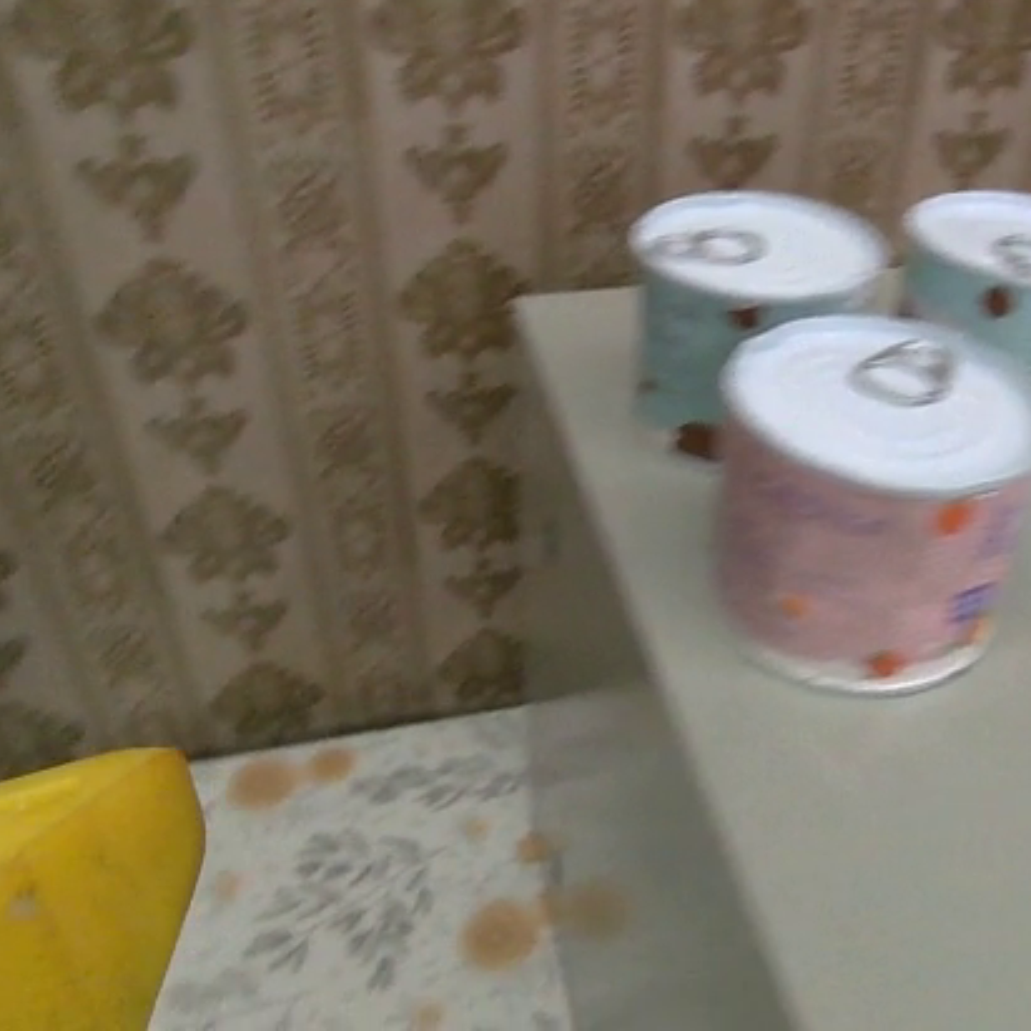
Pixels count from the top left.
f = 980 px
- width of the pink-labelled can at (884, 440)?
A. 3 in B. 5 in
- A. 3 in
